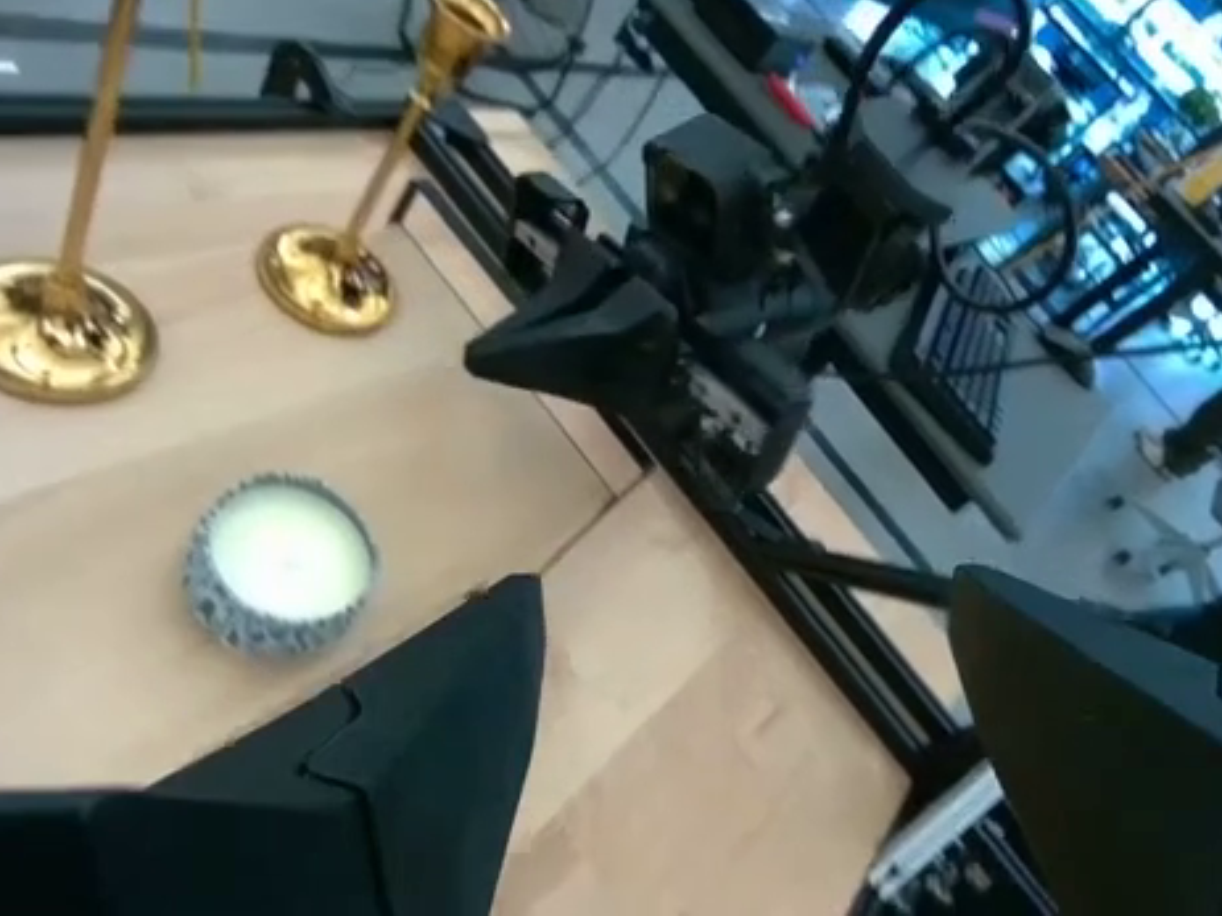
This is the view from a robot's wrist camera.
If a crop mistakenly cut the candle seen at (278, 576) out of the photo, which half was kept, right or left?
right
To grab the candle seen at (278, 576), should the gripper move toward the left or right side of the image?
left
